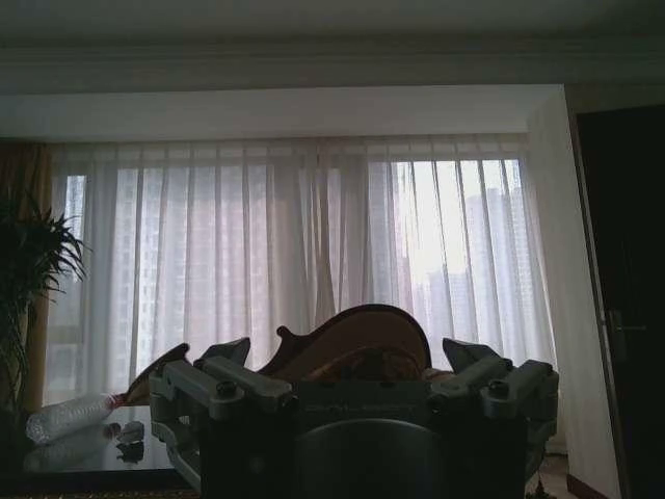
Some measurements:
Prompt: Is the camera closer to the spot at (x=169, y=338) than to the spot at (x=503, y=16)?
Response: no

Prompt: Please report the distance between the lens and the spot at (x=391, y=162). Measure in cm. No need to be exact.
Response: It's about 306 centimetres away.

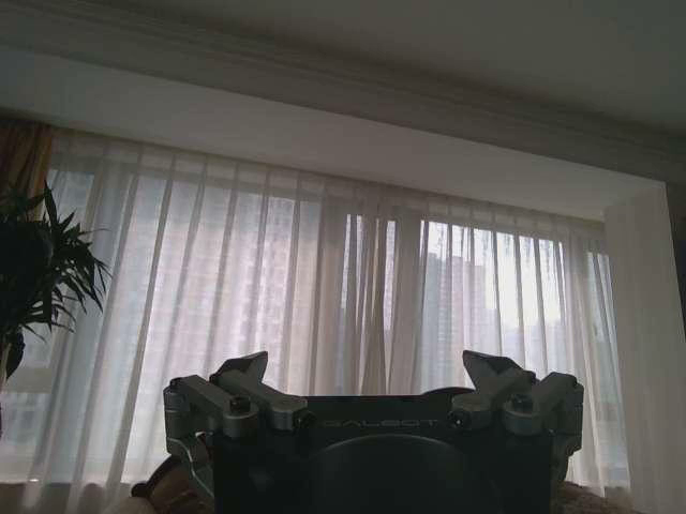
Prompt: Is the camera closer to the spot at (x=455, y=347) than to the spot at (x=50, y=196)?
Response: no

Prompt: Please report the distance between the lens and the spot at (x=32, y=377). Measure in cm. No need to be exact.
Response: It's about 212 centimetres away.

